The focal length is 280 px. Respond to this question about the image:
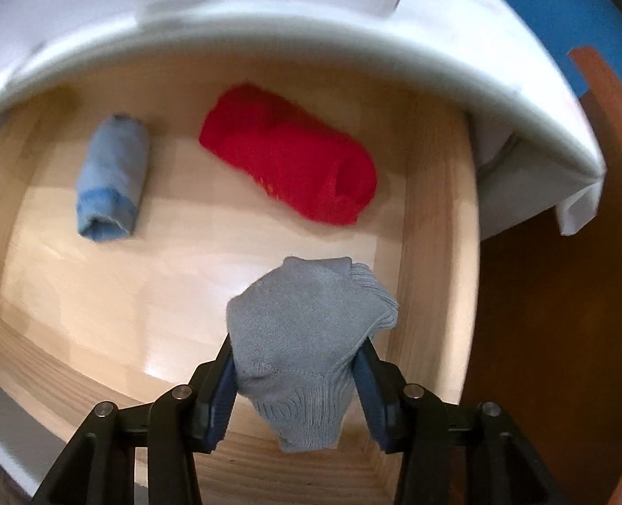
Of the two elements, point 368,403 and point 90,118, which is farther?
point 90,118

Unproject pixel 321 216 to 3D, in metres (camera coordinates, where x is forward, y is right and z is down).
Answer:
(0.167, 0.007, -0.022)

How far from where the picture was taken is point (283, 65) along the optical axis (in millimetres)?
211

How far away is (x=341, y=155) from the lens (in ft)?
0.495

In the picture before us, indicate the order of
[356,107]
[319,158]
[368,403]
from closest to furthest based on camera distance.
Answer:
[368,403]
[319,158]
[356,107]

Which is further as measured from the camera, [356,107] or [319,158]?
[356,107]

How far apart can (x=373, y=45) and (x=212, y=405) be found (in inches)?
4.68

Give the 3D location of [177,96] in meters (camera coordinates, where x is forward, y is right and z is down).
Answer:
(0.202, -0.120, -0.147)

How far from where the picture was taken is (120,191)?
154 millimetres

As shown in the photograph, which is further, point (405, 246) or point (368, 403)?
point (405, 246)

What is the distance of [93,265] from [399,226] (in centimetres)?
23.1

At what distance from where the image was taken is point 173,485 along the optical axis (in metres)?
0.037

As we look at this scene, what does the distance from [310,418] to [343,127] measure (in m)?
0.199

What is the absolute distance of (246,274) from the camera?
6.74 inches

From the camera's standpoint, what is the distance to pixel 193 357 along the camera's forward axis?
6.16 inches

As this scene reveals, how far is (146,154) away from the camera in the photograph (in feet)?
0.589

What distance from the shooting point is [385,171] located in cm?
19.6

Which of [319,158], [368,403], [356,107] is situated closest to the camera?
[368,403]

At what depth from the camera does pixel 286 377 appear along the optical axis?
0.309ft

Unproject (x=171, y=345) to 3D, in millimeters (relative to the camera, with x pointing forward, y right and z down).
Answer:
(156, -91, 61)

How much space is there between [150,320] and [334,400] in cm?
13.3

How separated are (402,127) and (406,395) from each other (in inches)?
8.14

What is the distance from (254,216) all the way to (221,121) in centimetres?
7.1
